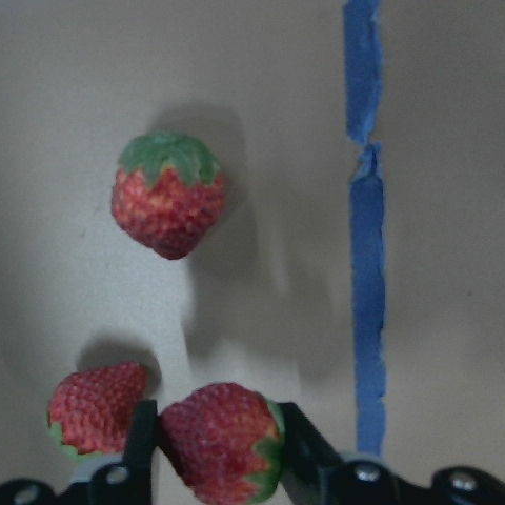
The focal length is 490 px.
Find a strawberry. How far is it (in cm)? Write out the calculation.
Position in the image: (168, 195)
Opposite edges: (136, 240), (198, 140)
Size in pixels = √((198 - 136)² + (240 - 140)²) = 118 px
Physical size ≈ 3.1 cm
Depth = focal length · physical size / size in pixels = 490 · 3.1 / 118 = 12.9 cm
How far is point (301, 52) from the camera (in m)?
0.132
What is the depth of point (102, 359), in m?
0.179
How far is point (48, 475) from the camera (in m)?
0.203
